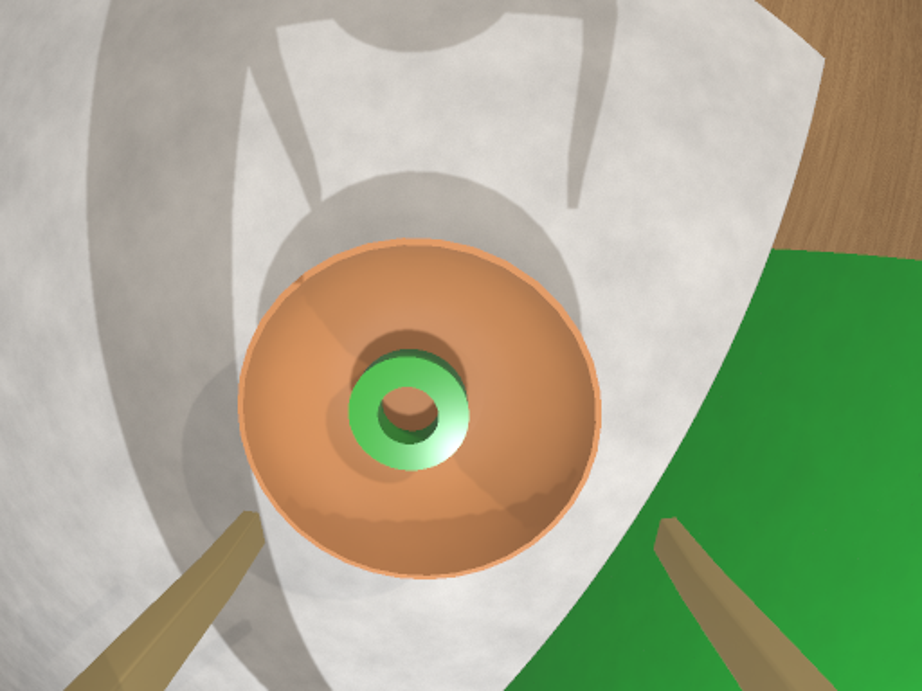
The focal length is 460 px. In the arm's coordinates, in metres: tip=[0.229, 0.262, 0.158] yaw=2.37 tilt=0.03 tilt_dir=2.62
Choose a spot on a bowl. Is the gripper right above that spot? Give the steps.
Bowl: pixel (501, 376)
Where the gripper would land: (455, 390)
Gap right in the image ≈ 0.026 m
Gap up in the image ≈ 0.002 m
Image right, in the arm's axes = (cos(yaw), sin(yaw)) = (cos(2.37), sin(2.37)) = (-0.717, 0.697)
Image up, in the arm's axes = (-sin(yaw), cos(yaw)) = (-0.697, -0.717)
Move = gap right × image right + gap up × image up = 0.026 × (-0.717, 0.697) + 0.002 × (-0.697, -0.717) = (-0.020, 0.017) m
Goal = tip + move = (0.229, 0.262) + (-0.020, 0.017) = (0.209, 0.279) m
Length of the move = √((-0.020)² + 0.017²) = 0.026 m
Lined up (within 0.02 m)? 0.026 ≥ 0.02, so no
